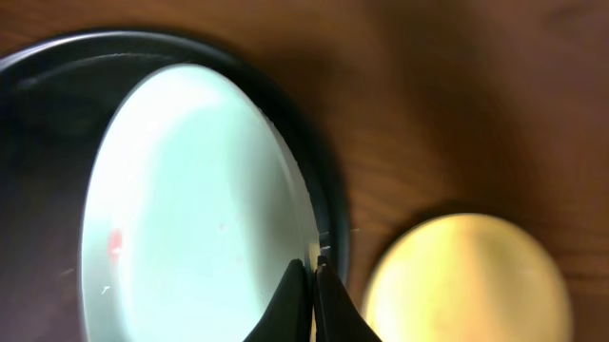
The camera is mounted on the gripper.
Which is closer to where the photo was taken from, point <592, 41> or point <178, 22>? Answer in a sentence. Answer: That would be point <178, 22>.
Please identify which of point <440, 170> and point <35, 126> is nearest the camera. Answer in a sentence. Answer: I'd say point <35, 126>.
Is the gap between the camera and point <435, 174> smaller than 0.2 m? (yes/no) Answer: no
